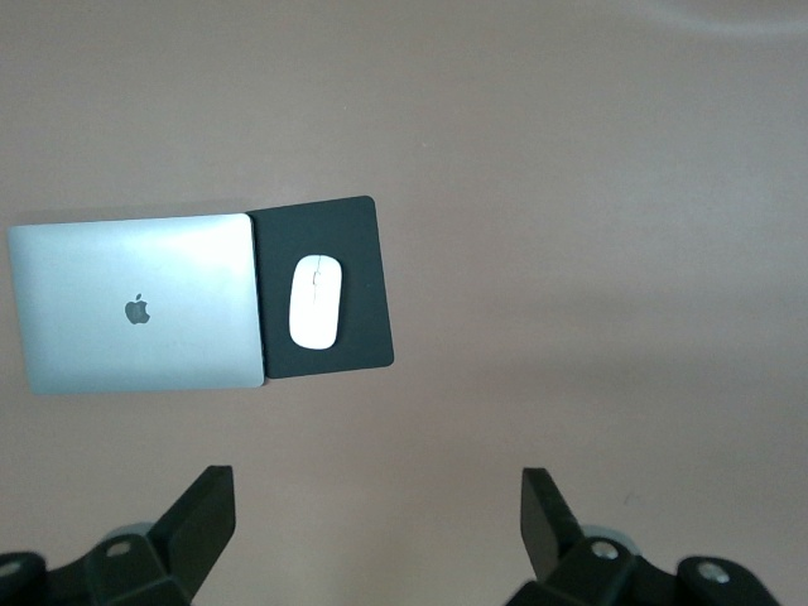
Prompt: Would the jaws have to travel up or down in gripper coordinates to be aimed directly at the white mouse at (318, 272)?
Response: up

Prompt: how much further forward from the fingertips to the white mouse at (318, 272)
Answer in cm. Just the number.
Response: 42.5

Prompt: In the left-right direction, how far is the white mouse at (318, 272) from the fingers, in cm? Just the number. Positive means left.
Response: +9.6

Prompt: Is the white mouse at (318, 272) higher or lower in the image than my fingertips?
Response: higher

